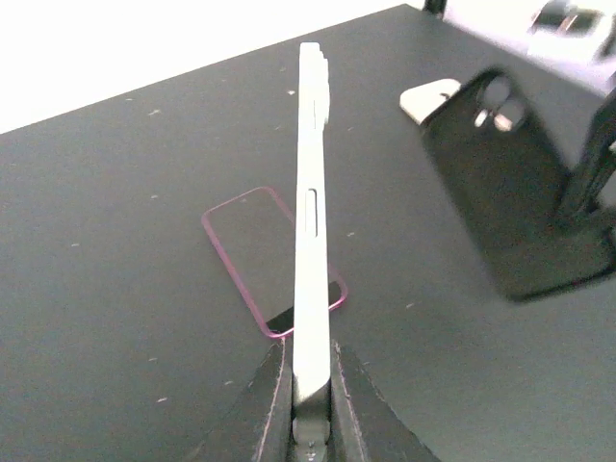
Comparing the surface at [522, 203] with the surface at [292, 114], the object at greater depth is the surface at [292, 114].
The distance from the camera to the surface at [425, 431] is 9.4 inches.
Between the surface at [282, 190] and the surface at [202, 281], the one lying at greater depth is the surface at [282, 190].
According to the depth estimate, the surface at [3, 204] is 15.5 inches from the camera.
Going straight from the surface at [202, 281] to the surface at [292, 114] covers 9.7 inches.
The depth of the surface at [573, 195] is 8.5 inches.
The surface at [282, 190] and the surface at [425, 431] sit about 9.6 inches from each other.
